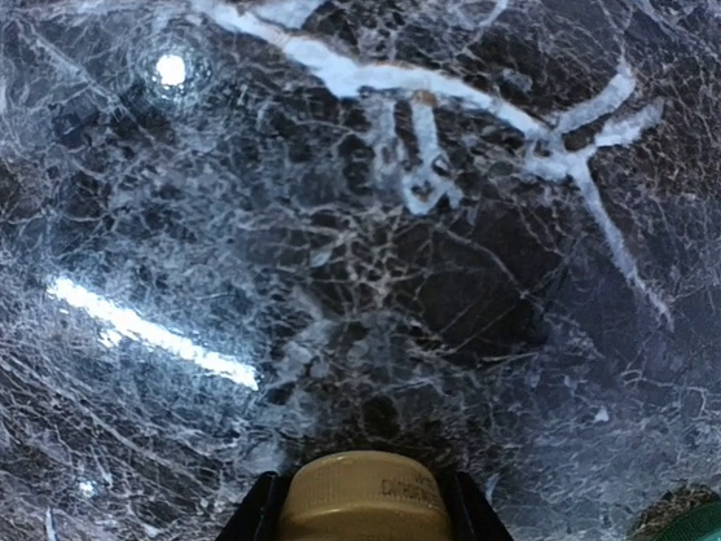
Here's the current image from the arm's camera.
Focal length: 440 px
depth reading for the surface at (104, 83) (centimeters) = 7.7
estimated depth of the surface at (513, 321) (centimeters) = 8.6
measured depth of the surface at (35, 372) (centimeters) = 9.3
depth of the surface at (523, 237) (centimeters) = 8.2
